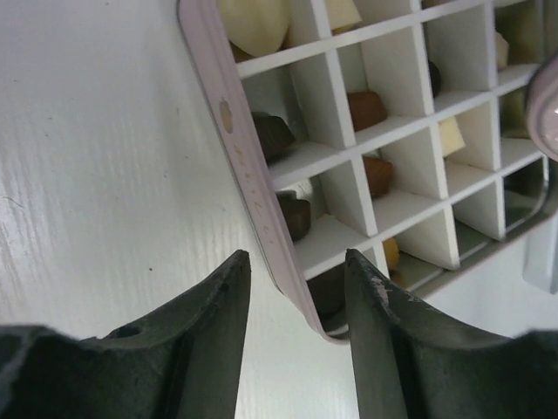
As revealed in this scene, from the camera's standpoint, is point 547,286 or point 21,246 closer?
point 21,246

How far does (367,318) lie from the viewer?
91 mm

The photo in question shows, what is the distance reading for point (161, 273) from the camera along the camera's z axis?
198 mm

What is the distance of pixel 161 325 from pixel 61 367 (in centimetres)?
4.5

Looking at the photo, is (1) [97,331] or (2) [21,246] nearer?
(2) [21,246]

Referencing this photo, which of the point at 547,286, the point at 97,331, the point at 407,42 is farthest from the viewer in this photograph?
the point at 547,286

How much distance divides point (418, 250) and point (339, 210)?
0.205ft

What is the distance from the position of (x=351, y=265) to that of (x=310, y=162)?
55mm

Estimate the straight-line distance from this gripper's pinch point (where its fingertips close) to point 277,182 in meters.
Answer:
0.031

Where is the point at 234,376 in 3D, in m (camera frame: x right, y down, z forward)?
(-0.012, 0.047, 0.106)

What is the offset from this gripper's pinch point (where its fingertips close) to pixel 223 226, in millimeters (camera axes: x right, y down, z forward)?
(-37, -10, 56)

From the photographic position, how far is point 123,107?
0.174m

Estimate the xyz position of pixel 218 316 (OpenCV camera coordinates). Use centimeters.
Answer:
(-1.4, 2.4, 8.6)

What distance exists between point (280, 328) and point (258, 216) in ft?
0.279

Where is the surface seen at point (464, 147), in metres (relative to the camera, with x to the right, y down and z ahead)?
(0.105, -0.035, 0.207)

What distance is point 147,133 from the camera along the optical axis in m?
0.180

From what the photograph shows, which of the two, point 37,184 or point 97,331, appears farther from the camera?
point 97,331

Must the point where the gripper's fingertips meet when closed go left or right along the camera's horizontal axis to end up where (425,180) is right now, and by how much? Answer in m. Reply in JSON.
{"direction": "right", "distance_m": 0.070}

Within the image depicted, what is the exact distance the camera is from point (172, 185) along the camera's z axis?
19.0 centimetres

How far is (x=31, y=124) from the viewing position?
16.3cm

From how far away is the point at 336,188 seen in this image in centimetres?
18.7

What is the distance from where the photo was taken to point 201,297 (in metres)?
0.097

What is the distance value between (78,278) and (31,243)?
0.026 meters

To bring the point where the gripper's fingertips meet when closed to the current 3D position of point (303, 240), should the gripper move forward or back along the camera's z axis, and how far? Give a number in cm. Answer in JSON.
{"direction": "forward", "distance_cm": 4.1}

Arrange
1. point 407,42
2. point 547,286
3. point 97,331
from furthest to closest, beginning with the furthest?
point 547,286 → point 97,331 → point 407,42

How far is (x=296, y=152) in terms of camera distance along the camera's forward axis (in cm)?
18.0

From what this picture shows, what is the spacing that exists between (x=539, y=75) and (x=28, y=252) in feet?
0.675
